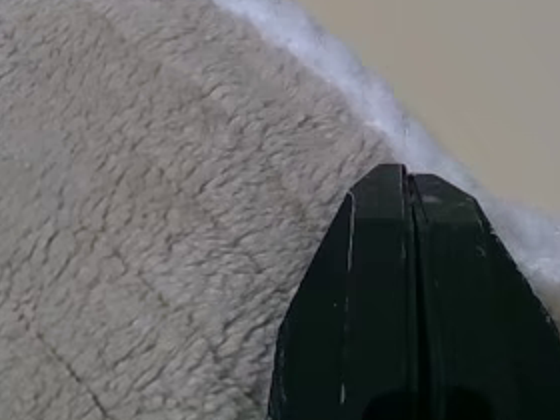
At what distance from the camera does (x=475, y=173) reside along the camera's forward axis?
13.8 centimetres

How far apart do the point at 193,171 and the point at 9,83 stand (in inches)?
1.41

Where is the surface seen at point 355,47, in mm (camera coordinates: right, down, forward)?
(15, -33, 156)

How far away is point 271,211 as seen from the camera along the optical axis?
0.114m

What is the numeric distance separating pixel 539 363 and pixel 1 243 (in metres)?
0.076

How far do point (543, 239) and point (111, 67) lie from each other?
0.072 metres

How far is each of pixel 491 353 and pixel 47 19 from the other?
0.093m

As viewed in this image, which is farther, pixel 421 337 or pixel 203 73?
pixel 203 73

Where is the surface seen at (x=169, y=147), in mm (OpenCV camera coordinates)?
(-17, -10, 120)

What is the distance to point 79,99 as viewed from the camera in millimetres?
126

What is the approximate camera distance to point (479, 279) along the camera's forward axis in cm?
9.0

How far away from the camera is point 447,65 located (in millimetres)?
152

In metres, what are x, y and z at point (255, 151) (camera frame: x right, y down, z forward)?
(-0.004, -0.009, 0.118)

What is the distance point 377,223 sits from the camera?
0.102m

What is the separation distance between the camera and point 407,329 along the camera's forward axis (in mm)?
85

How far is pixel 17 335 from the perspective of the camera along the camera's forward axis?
109 millimetres

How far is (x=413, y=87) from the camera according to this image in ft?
0.490
